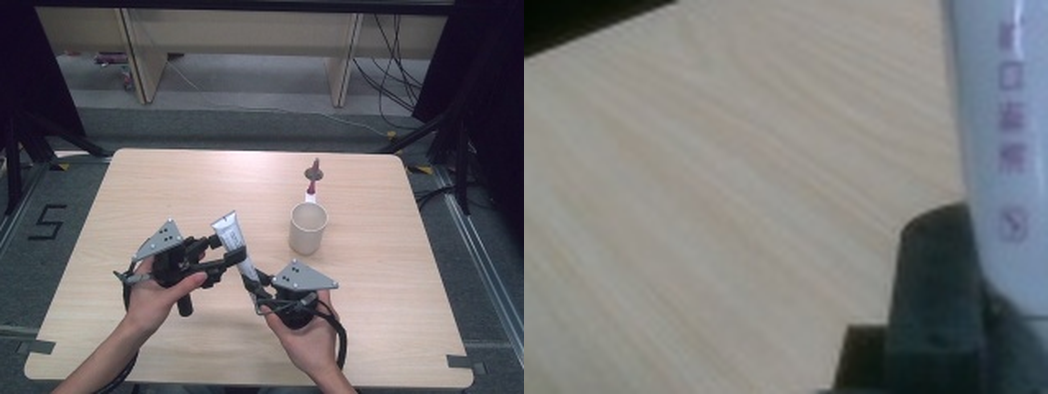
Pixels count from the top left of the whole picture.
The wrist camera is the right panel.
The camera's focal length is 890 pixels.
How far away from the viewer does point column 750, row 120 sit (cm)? 38.3 cm
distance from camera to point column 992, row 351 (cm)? 8.3 cm
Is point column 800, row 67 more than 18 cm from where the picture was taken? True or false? true
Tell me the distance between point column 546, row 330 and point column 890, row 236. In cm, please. 11.4 cm
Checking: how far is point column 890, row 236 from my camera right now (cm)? 30.5 cm
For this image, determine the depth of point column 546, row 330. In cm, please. 30.2 cm
